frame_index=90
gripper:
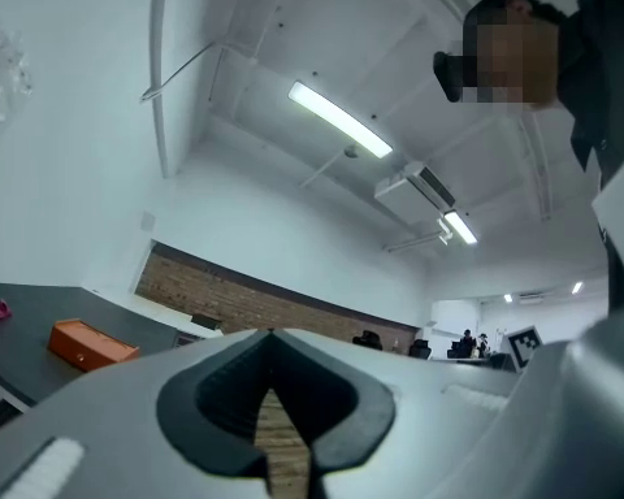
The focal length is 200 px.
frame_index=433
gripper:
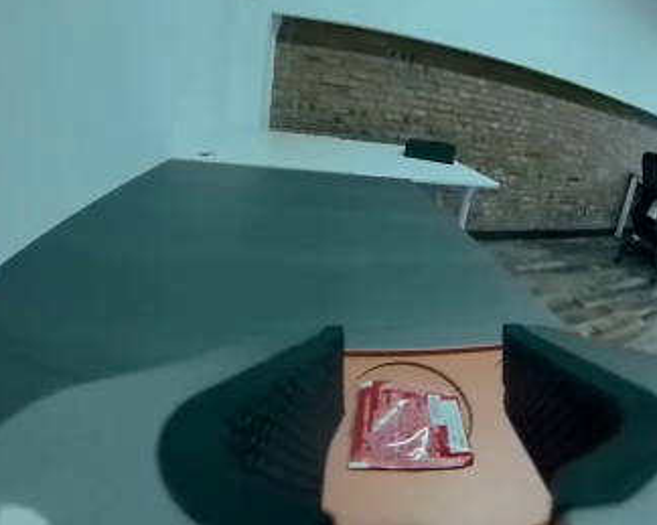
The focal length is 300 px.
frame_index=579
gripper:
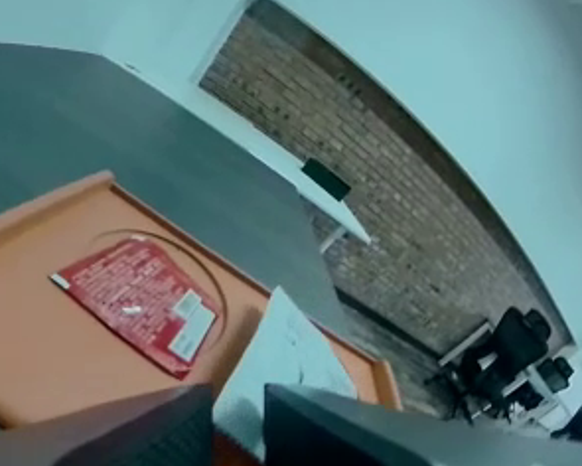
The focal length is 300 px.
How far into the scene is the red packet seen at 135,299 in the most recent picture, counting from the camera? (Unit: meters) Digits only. 0.12
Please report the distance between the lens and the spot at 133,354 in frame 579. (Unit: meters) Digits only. 0.10
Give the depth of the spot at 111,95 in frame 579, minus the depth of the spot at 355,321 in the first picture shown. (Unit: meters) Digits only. -2.71
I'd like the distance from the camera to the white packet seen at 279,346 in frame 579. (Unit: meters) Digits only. 0.14
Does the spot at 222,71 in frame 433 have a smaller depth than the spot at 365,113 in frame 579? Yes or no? yes
